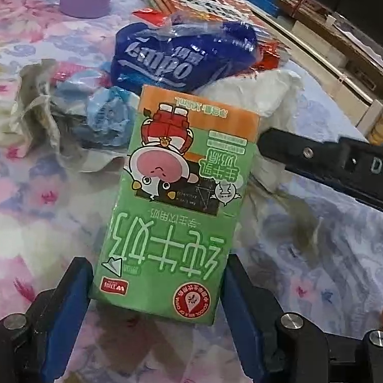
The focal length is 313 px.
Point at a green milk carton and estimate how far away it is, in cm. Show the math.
Pixel: (180, 205)
Edge pixels: (149, 314), (204, 98)
Apparent size = √((204 - 149)² + (314 - 98)²) = 223 px
Real size ≈ 8.2 cm
Depth = focal length × real size / apparent size = 313 × 8.2 / 223 = 11.5 cm
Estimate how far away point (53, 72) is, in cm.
14.9
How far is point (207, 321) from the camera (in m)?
0.104
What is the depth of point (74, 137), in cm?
15.0
